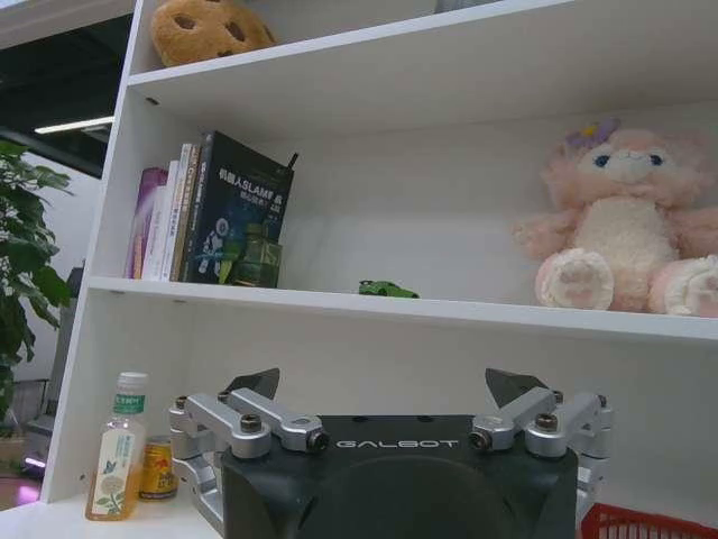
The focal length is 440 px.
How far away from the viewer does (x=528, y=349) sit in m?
0.636

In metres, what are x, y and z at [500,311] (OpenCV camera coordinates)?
(0.142, 0.036, 0.435)

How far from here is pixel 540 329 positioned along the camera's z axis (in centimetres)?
47.7

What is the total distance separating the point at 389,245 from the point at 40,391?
12.094 ft

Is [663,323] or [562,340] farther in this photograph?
[562,340]

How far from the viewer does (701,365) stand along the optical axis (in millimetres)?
552

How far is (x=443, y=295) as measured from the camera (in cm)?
69.5

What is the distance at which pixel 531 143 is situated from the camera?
0.678 m

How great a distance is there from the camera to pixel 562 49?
20.73 inches

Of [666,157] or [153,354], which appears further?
[153,354]

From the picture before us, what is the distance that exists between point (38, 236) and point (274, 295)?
2.276 metres

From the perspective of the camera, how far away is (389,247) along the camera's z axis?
0.745m

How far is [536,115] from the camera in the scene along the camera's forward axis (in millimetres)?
673

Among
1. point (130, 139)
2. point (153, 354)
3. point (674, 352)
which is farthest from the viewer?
point (153, 354)

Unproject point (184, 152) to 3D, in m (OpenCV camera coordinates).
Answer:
(-0.284, -0.202, 0.723)

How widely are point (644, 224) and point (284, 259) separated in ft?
1.885

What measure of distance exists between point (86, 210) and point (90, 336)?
3.712 metres
